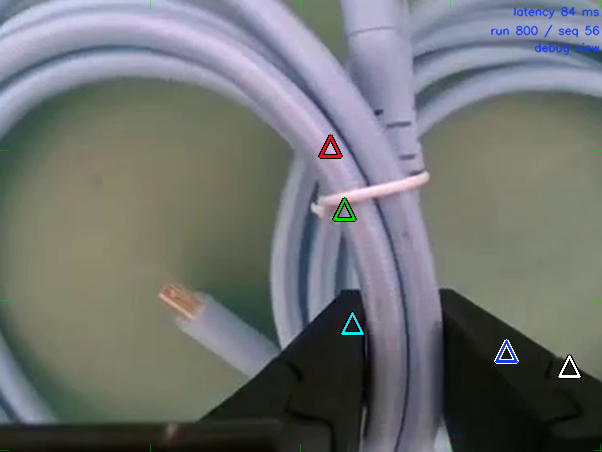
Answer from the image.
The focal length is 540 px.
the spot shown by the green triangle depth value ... 8.8 centimeters.
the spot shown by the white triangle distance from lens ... 7.0 centimeters.
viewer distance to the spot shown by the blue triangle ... 7.5 centimeters.
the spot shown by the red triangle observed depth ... 8.7 centimeters.
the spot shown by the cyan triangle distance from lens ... 8.8 centimeters.
